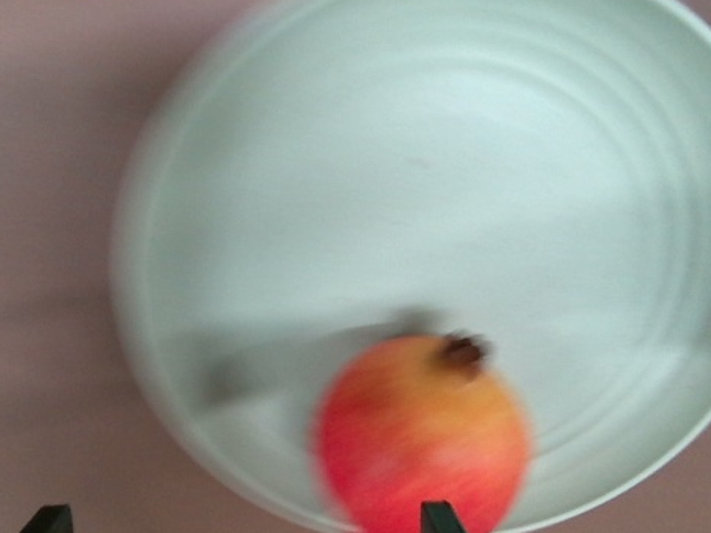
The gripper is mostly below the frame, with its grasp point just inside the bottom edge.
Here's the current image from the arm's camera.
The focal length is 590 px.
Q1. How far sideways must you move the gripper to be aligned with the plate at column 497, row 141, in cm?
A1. 8.7 right

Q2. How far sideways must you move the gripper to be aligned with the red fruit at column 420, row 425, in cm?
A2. 5.6 right

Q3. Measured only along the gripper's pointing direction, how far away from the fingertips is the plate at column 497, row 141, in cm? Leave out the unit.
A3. 5.9

